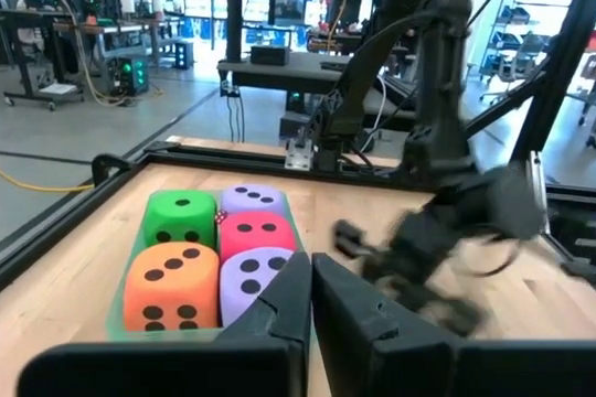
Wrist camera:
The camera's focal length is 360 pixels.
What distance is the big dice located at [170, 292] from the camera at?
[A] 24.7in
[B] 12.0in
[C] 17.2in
B
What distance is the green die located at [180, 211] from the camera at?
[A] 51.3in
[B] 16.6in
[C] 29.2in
B
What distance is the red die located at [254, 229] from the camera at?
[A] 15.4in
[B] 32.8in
A
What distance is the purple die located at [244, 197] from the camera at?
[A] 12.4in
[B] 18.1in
B
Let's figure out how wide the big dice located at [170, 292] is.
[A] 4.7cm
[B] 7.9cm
B
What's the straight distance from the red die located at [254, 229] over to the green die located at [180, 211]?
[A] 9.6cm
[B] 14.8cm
A
